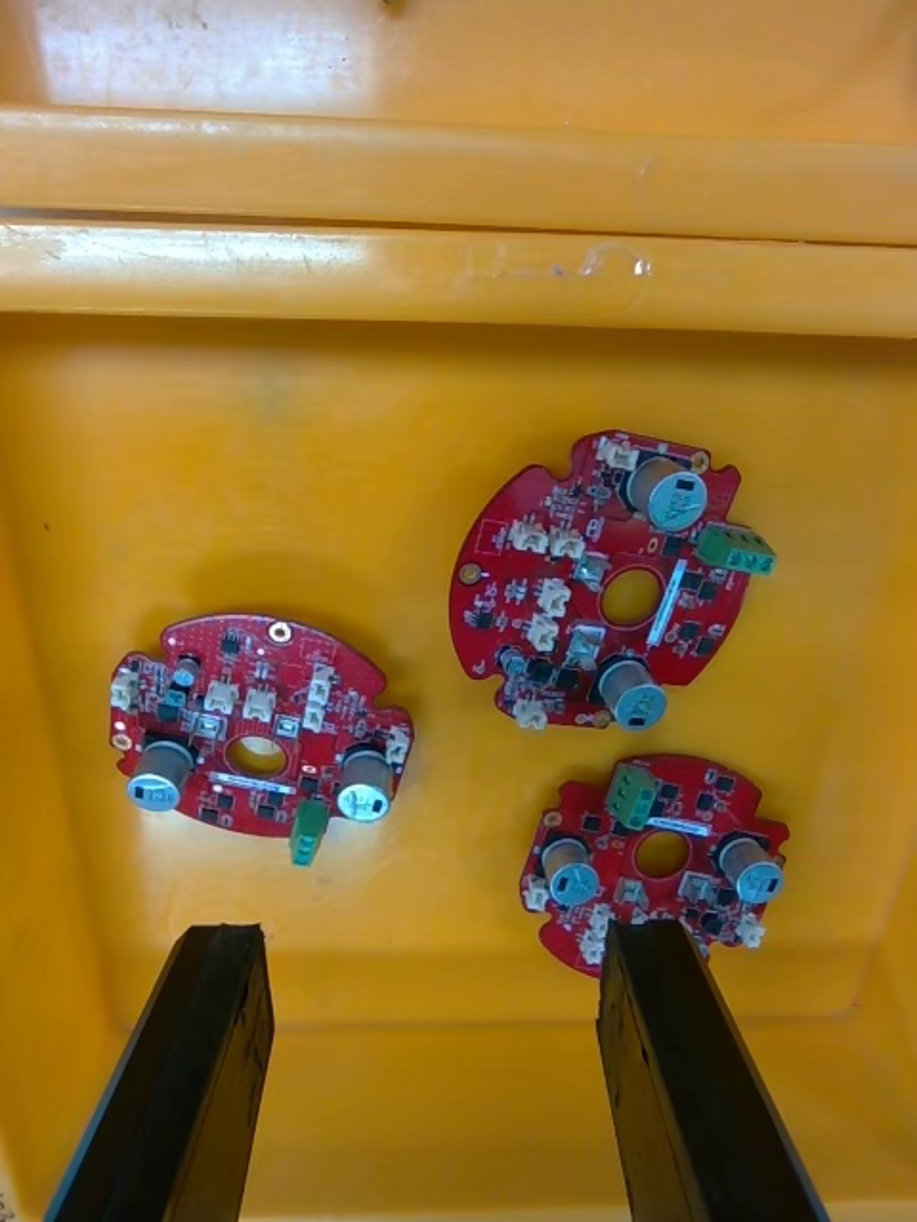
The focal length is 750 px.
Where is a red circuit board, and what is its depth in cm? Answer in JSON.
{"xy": [707, 902], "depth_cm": 26.6}
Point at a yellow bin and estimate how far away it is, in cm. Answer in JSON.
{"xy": [300, 312], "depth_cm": 13.4}
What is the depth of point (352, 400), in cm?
20.2
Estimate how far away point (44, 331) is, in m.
0.19
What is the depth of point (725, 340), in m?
0.20
